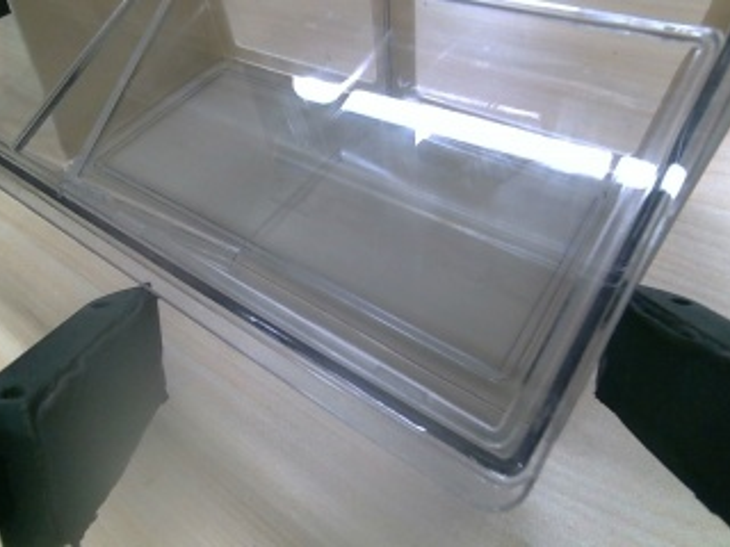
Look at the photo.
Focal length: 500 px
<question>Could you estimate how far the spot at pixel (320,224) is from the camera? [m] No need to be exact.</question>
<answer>0.22 m</answer>
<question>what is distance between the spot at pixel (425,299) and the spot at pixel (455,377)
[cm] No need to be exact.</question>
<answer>3 cm</answer>
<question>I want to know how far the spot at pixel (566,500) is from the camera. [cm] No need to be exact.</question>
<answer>15 cm</answer>
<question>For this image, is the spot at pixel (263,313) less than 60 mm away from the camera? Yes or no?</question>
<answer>no</answer>
